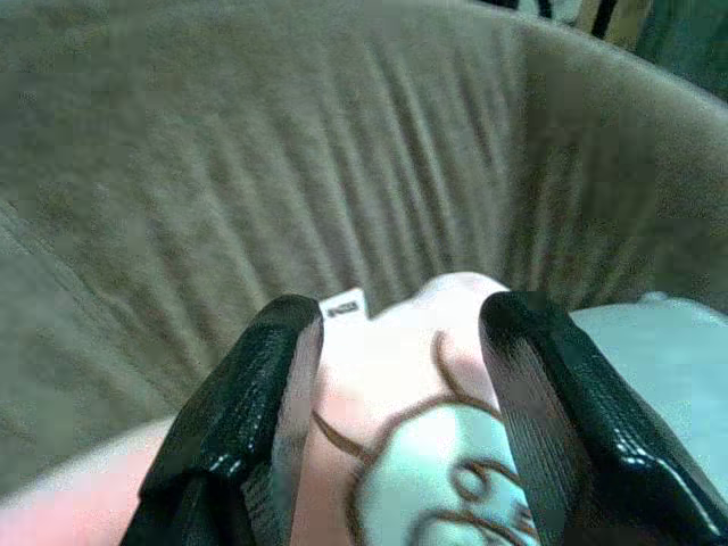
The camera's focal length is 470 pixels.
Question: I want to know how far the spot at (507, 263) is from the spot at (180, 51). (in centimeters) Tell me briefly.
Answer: Around 38.3 centimetres, point to point.

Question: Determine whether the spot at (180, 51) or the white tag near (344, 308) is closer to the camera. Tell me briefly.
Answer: The white tag near (344, 308), I think.

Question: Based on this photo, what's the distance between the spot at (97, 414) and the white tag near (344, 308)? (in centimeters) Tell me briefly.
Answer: Straight line: 20.3 centimetres.

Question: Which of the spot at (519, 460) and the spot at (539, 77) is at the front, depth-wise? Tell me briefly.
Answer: The spot at (519, 460), it seems.

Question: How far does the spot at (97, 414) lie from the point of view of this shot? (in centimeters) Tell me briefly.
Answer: Estimated at 26.6 centimetres.

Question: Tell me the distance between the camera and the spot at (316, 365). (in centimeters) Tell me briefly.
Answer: Its depth is about 10.1 centimetres.

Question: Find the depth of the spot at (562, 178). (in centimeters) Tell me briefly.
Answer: 48.3 centimetres from the camera.

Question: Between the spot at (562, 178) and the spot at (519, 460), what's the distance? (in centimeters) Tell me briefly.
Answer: ~45.4 centimetres

